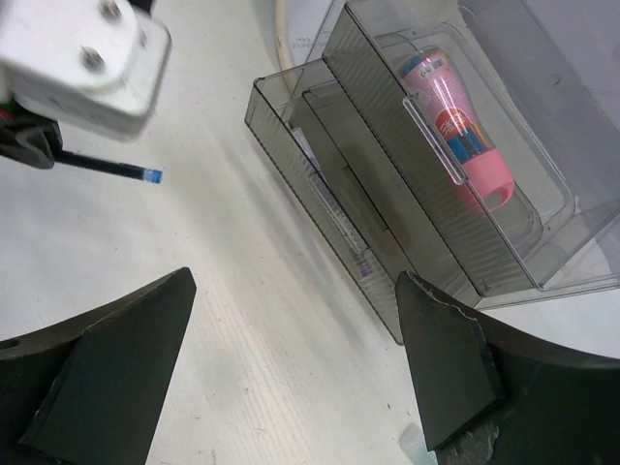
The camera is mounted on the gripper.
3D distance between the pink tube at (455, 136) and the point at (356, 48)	10 cm.
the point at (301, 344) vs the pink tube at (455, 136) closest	The pink tube at (455, 136).
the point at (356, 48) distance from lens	29 cm.
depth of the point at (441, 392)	10 cm.
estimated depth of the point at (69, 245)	31 cm.
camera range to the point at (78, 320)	9 cm.
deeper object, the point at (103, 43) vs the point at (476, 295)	The point at (476, 295).
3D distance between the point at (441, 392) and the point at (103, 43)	15 cm.
